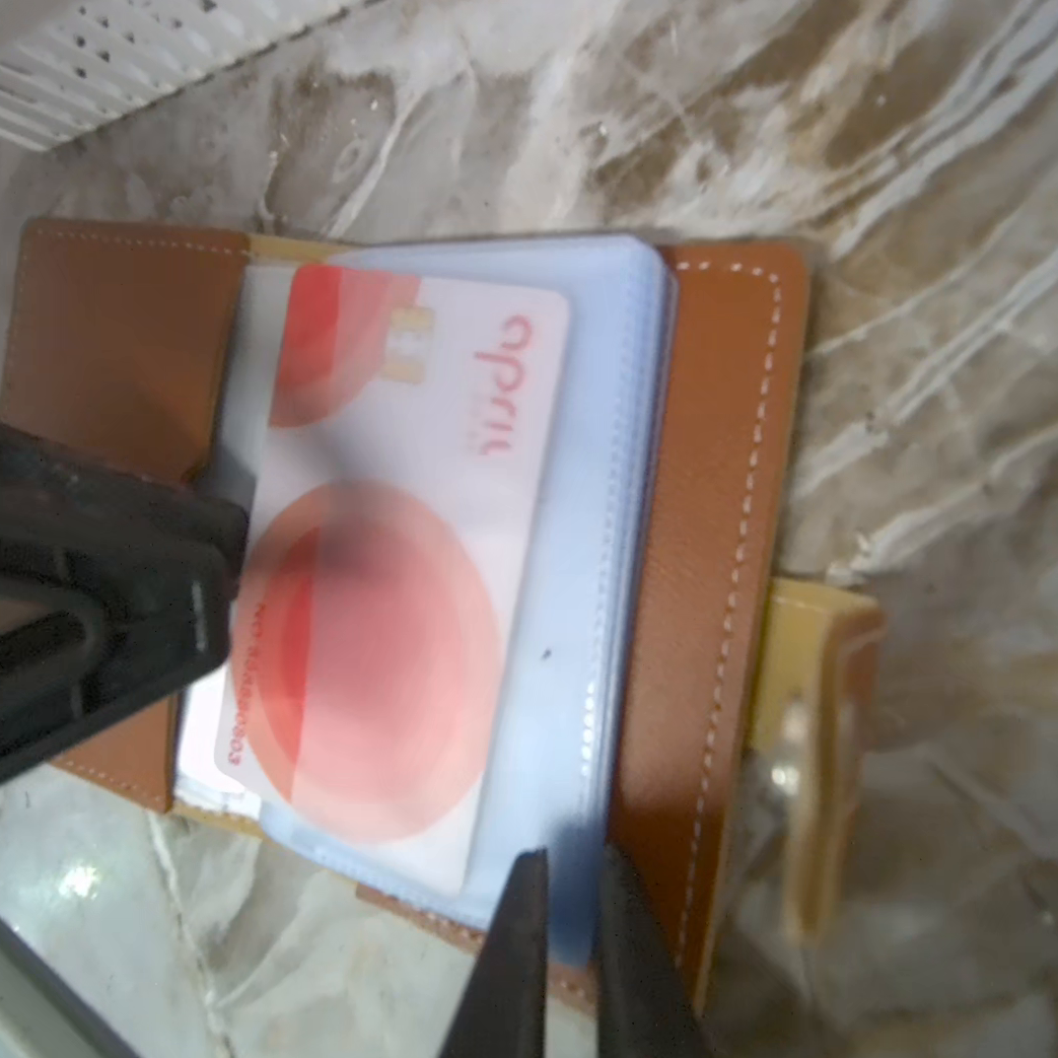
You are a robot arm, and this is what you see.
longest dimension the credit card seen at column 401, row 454 3.3 in
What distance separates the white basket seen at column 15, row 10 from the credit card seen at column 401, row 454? 3.8 in
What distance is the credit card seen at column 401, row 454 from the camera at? 4.1 in
